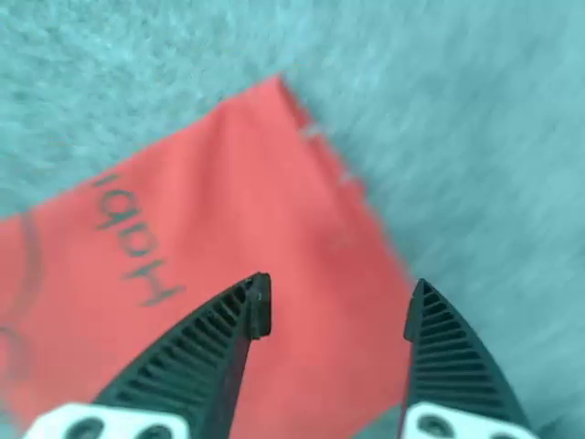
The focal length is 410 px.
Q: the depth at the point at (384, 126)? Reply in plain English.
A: The depth of the point at (384, 126) is 0.198 m.
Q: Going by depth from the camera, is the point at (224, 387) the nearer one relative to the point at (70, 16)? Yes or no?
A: Yes
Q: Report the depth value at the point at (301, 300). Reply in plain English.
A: The range from the camera to the point at (301, 300) is 0.194 m.
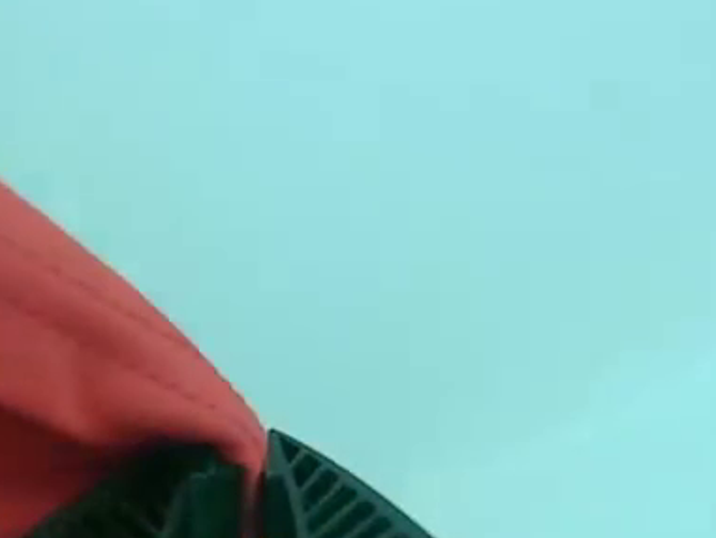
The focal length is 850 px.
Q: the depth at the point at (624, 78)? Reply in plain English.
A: The depth of the point at (624, 78) is 0.514 m.
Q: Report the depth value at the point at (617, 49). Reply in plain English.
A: The range from the camera to the point at (617, 49) is 0.508 m.
